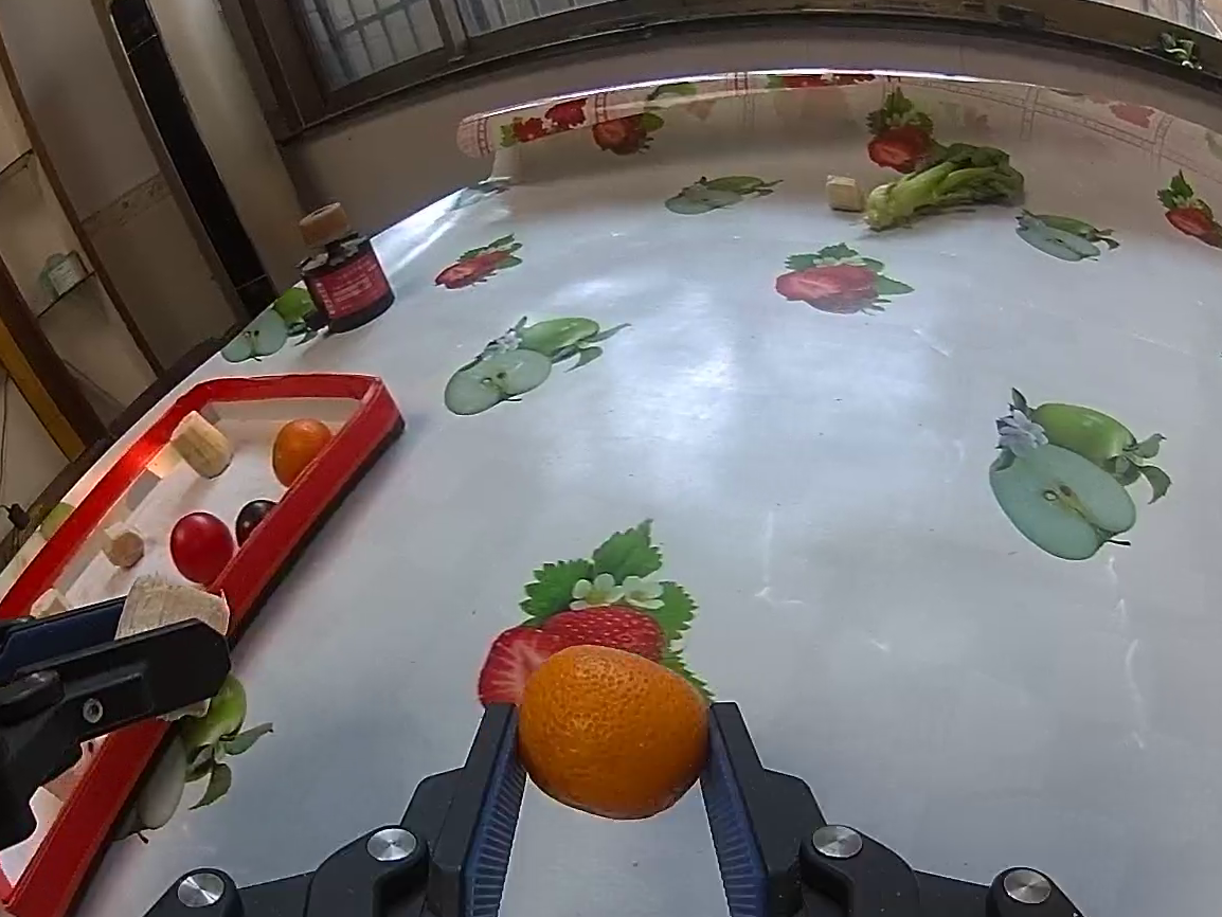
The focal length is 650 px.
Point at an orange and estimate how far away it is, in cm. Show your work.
Location: (611, 729)
Opposite edges: (588, 811), (636, 654)
Size in pixels = sqrt((636 - 588)^2 + (811 - 654)^2) = 164 px
Physical size: about 2.9 cm
Distance = focal length * physical size / size in pixels = 650 * 2.9 / 164 = 11.5 cm
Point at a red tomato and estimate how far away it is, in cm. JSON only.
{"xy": [199, 542], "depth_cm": 25.4}
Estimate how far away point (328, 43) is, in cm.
153.2
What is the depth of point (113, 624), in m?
0.14
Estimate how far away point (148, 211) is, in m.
1.57
